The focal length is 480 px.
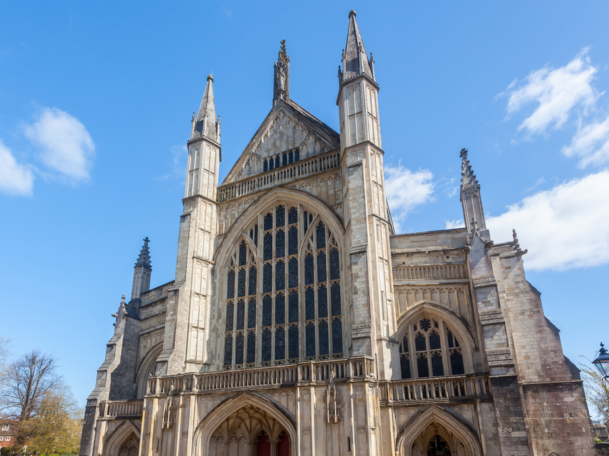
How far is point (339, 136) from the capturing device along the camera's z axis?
23326 millimetres

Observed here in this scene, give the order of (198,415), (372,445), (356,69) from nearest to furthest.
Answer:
(372,445) < (198,415) < (356,69)

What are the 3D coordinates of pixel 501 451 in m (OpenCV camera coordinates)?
(5.69, 6.46, 13.77)

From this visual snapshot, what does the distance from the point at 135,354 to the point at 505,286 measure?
17.7 metres

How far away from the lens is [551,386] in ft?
53.9

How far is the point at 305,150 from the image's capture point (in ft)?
76.6

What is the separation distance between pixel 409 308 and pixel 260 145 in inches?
460

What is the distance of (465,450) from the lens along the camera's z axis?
14.6 m

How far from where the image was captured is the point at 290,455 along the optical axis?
1588 centimetres

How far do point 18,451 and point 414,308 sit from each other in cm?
3046

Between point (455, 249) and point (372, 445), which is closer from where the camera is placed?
point (372, 445)

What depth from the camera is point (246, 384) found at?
16775mm

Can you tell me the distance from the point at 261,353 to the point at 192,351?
3002 mm

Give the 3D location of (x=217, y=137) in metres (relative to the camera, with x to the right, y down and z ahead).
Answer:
(-4.68, -4.91, 25.69)

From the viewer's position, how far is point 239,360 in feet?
66.2

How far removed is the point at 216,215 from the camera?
2376 cm

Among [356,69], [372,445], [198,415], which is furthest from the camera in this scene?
[356,69]

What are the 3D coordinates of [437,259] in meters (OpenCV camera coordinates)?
(5.34, 1.27, 19.16)

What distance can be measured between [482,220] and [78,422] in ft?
138

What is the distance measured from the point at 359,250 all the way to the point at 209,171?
10.3 m

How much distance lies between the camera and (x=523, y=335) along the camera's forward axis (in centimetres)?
1773

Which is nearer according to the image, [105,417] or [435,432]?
[435,432]

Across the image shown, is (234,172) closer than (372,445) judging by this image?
No
